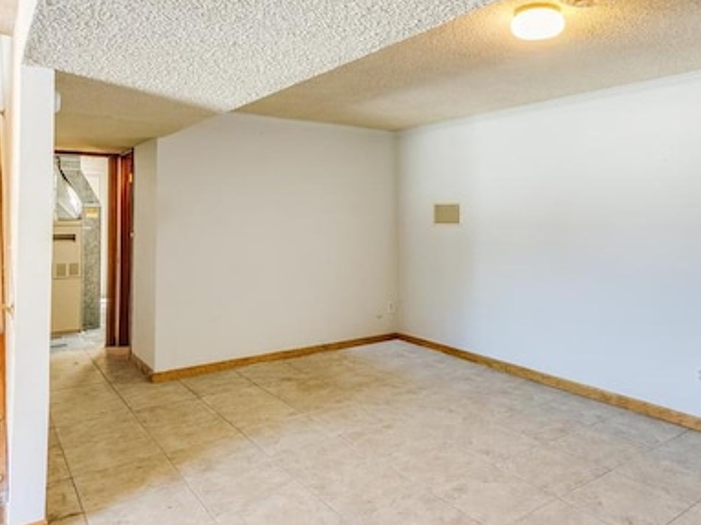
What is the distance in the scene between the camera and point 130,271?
5.72 metres

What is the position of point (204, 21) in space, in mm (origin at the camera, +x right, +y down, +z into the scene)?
(-489, -838, 1897)

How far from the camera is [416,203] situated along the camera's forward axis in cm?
566

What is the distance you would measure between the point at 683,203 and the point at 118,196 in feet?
17.8

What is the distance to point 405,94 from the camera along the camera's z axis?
13.1 feet

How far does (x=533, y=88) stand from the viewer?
3700 millimetres

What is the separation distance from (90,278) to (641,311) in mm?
6507

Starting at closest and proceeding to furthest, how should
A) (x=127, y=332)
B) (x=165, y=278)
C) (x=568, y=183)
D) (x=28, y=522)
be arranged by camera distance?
(x=28, y=522) → (x=568, y=183) → (x=165, y=278) → (x=127, y=332)

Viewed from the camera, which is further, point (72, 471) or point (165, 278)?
point (165, 278)

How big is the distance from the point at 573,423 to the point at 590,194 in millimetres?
1701

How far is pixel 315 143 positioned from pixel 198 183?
3.92 ft

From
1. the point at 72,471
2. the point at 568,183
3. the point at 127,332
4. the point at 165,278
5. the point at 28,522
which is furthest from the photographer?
the point at 127,332

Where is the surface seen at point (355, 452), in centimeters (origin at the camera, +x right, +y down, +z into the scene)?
(6, 111, 320)

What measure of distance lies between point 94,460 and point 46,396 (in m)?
0.90

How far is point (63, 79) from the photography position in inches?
113

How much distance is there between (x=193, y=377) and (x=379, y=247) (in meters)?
2.25

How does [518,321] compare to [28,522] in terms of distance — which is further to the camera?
[518,321]

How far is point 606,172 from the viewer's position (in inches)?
145

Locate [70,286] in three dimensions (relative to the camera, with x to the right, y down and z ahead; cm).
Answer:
(-308, 24, 664)

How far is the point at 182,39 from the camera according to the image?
6.96ft

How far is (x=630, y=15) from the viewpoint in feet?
7.49

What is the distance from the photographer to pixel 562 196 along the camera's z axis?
13.3ft
